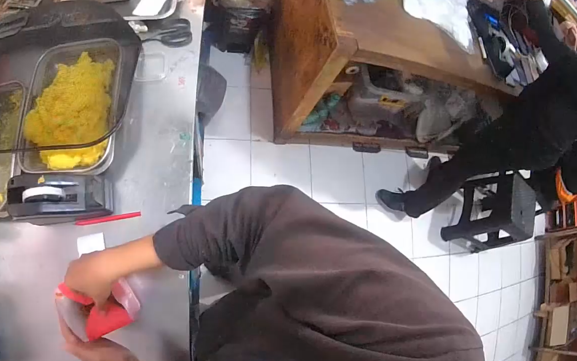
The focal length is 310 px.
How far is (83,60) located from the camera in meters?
0.494

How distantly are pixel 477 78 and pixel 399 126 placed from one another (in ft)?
1.881

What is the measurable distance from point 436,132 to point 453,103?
8.31 inches

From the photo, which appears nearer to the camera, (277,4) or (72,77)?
(72,77)

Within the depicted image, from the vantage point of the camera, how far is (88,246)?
1.528 feet

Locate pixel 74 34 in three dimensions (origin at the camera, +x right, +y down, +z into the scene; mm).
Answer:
(-471, -343, 513)

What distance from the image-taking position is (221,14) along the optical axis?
129.9cm

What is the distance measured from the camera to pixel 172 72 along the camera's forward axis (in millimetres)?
593

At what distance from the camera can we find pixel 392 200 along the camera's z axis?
1543 millimetres

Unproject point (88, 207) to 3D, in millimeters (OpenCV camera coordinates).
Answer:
(-325, 43, 425)

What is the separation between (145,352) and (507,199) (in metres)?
2.192

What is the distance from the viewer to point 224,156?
1.460m

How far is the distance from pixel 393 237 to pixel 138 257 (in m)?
1.464

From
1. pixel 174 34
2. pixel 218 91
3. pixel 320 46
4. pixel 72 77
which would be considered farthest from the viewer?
pixel 218 91

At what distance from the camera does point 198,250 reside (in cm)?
31.7

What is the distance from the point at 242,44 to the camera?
1501 mm

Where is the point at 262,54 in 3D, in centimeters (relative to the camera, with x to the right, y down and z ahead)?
(-12.2, -67.4, 154.6)

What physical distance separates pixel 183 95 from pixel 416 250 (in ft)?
4.974

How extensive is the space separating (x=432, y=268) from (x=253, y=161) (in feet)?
3.985

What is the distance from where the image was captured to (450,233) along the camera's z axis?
1.647 m

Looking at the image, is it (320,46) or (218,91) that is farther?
(218,91)

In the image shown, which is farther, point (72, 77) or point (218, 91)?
point (218, 91)

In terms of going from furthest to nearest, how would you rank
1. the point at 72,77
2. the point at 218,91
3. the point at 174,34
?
the point at 218,91 → the point at 174,34 → the point at 72,77
